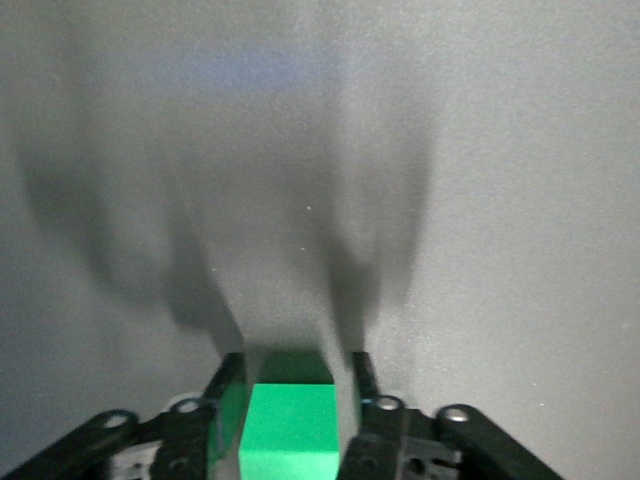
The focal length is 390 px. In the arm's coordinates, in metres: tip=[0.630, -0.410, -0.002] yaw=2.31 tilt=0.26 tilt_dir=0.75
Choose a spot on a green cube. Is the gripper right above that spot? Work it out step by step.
Green cube: at (291, 425)
Going straight down, the gripper lands at: (299, 386)
Offset right in the picture ≈ -0.001 m
Offset up in the picture ≈ 0.013 m (measured parallel to the ground, though from here the point appears below the landing spot)
Picture right, in the arm's axes = (cos(yaw), sin(yaw)) = (cos(2.31), sin(2.31)) = (-0.674, 0.739)
Picture up, in the arm's axes = (-sin(yaw), cos(yaw)) = (-0.739, -0.674)
Move = offset right × picture right + offset up × picture up = -0.001 × (-0.674, 0.739) + 0.013 × (-0.739, -0.674) = (-0.009, -0.010) m
New position = tip + move = (0.630, -0.410) + (-0.009, -0.010) = (0.621, -0.420) m
Distance to move = √((-0.009)² + (-0.010)²) = 0.013 m
Lined up (within 0.02 m)? 0.013 < 0.02, so yes
